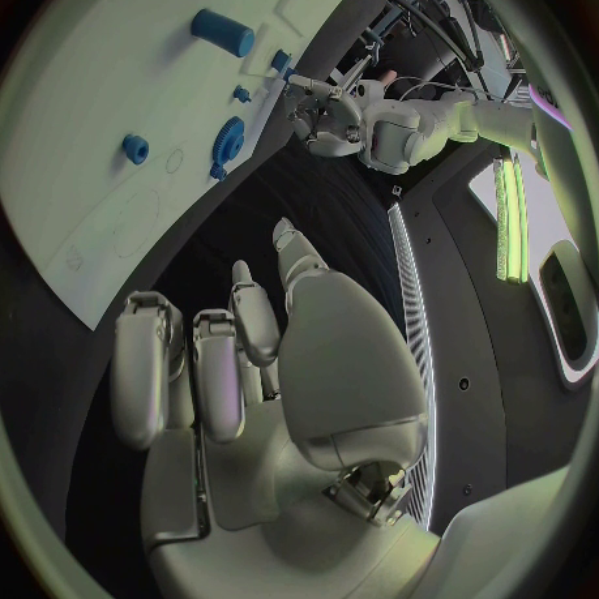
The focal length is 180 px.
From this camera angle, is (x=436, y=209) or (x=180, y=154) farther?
(x=436, y=209)

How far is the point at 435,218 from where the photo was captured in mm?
1836

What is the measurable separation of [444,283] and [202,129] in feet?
6.777

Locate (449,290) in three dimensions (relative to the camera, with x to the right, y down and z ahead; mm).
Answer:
(1485, -65, 1381)

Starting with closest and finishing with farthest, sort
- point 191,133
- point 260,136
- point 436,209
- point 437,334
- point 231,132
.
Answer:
point 191,133 < point 231,132 < point 260,136 < point 437,334 < point 436,209

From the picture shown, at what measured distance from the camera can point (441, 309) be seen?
1.385 meters

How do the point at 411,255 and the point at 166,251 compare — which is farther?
the point at 411,255

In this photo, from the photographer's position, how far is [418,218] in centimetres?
209.5

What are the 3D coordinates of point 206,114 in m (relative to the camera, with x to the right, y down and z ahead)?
(-0.094, -0.155, 0.128)

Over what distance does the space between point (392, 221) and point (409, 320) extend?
1.529m

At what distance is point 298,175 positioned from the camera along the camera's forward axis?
4.043 feet

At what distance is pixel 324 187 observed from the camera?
1450 mm

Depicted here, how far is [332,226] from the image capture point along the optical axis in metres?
1.285

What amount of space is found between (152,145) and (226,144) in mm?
123

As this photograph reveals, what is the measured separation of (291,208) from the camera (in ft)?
3.386

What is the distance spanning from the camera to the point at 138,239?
0.449 ft

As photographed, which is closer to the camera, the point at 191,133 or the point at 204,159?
the point at 191,133

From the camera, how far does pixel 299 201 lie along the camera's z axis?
43.84 inches

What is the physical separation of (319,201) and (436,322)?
139.5cm

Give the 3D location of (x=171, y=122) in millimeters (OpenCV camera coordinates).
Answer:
(-104, -118, 92)

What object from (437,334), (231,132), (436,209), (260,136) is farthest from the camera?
(436,209)

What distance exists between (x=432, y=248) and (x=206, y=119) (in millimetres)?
2345

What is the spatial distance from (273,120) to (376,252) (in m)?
1.627
